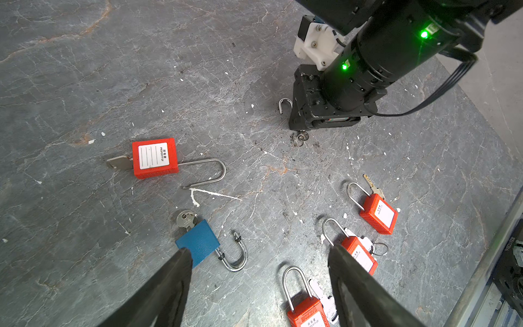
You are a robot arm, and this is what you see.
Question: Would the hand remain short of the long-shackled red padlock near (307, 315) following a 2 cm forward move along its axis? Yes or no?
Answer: Yes.

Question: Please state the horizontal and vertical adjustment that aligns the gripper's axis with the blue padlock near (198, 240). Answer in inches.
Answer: Left 2.7 in, down 3.3 in.

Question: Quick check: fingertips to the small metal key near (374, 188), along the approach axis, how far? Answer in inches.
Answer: 7.6 in.

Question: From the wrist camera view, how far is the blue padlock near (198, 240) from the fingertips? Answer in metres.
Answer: 0.137 m.

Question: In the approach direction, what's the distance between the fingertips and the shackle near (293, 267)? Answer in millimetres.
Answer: 86 mm.

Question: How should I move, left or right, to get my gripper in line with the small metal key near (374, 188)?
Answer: Right.

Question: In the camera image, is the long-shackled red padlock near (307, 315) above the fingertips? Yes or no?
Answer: No.

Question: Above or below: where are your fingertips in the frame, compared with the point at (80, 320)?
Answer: Above.

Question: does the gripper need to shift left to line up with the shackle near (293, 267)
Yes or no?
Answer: No.

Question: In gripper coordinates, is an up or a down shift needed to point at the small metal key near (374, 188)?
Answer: Down.

